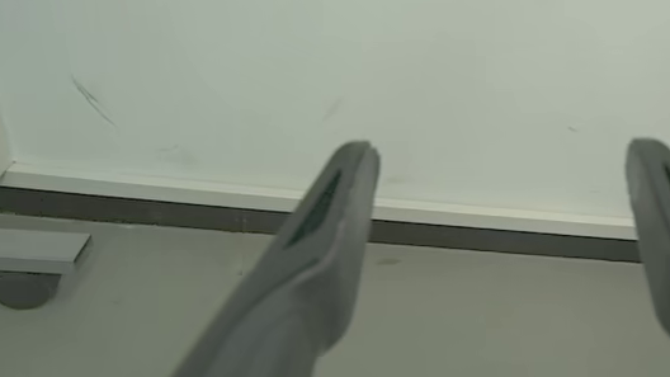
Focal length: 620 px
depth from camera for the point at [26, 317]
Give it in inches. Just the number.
29.4
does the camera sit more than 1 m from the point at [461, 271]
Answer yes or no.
no
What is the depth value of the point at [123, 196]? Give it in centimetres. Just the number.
82.1
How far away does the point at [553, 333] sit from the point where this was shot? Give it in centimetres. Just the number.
71.6
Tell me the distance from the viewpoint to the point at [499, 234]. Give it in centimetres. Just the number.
79.4
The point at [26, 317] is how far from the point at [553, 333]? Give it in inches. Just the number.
22.4
